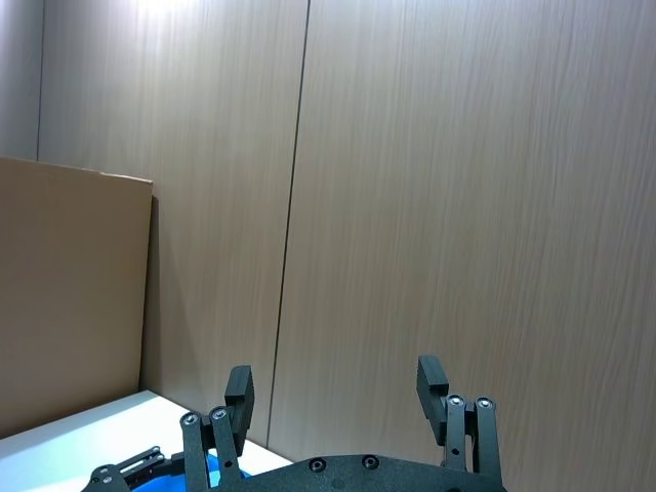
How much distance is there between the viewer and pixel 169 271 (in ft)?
3.10

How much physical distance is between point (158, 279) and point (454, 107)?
754 millimetres

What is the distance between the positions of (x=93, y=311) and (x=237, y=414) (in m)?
0.88

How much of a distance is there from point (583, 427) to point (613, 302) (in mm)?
170

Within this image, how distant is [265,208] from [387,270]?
278 mm

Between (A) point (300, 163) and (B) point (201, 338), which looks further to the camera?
(B) point (201, 338)

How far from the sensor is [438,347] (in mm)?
625

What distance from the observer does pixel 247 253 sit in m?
0.82

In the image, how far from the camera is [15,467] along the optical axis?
2.213 feet

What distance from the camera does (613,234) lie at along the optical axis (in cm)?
50.6

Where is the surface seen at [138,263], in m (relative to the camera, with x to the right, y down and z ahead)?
(-0.445, 0.041, 0.955)

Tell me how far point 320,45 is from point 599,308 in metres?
0.61

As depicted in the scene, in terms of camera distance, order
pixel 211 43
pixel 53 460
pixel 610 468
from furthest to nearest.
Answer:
1. pixel 211 43
2. pixel 53 460
3. pixel 610 468

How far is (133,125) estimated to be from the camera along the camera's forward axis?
100.7 centimetres

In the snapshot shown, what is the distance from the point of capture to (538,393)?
0.55 metres

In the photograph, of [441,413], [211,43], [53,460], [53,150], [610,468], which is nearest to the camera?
[441,413]

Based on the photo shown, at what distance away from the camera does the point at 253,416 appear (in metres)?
0.82

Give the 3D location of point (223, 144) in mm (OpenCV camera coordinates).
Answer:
(-216, -216, 848)

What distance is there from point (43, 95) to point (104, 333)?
33.10 inches

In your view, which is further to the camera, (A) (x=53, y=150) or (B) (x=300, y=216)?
(A) (x=53, y=150)

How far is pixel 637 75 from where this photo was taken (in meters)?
0.49

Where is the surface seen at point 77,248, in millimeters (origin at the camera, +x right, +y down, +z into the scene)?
(-510, 4, 821)

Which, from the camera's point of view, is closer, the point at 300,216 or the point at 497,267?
the point at 497,267
